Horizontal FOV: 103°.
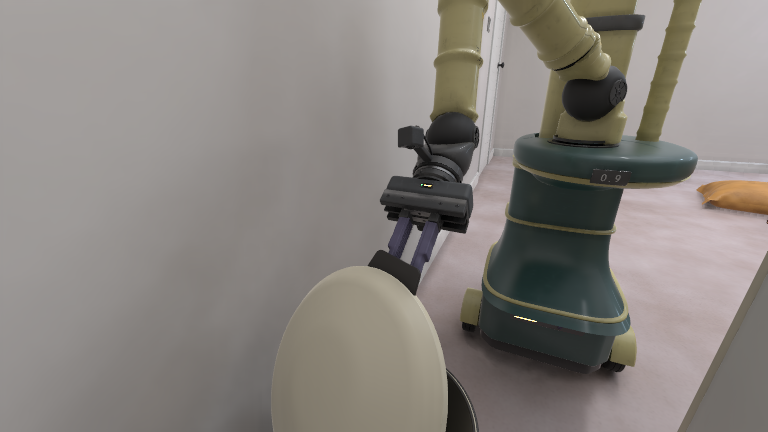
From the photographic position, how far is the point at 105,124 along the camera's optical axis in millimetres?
261

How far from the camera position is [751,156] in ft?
10.152

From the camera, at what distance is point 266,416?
1.686 feet

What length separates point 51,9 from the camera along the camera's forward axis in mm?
223

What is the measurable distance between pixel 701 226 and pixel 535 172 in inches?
77.52

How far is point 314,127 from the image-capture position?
1.713 ft

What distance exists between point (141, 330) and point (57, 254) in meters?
0.109

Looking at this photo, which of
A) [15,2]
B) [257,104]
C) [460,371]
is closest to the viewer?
[15,2]

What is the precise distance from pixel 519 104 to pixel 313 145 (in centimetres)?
386.6

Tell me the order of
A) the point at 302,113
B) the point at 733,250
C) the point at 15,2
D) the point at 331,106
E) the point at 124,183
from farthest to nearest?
the point at 733,250 > the point at 331,106 > the point at 302,113 > the point at 124,183 > the point at 15,2

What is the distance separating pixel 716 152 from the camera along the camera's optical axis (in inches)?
125.49

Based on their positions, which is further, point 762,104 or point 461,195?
point 762,104

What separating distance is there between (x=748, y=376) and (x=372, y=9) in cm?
85.9

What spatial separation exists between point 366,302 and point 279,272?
0.222m

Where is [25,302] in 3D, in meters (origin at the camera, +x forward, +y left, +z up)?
(0.232, 0.268, -0.065)

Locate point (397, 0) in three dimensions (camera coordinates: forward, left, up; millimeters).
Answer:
(750, -33, 521)

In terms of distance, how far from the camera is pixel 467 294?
1010 mm

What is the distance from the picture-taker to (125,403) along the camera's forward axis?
30.7 centimetres

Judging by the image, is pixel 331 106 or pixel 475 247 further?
pixel 475 247

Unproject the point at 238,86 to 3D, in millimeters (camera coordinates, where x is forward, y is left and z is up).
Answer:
(375, 176, 156)

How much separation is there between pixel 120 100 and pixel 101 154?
0.050 meters

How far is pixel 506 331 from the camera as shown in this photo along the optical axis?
870 millimetres

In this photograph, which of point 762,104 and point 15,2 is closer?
point 15,2
